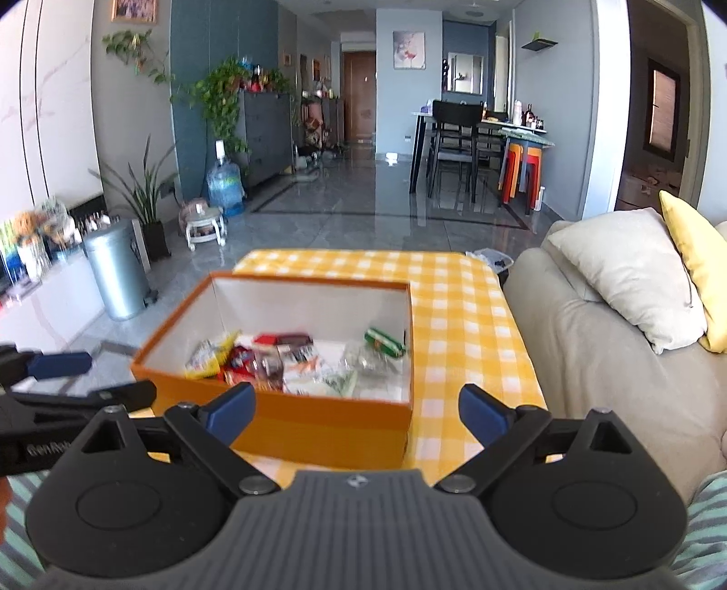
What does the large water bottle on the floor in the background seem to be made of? It seems to be made of clear blue plastic.
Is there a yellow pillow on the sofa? Yes, a yellow pillow is on the sofa at the right.
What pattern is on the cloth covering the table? The cloth has a yellow and white checked pattern.
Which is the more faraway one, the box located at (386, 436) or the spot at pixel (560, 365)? the spot at pixel (560, 365)
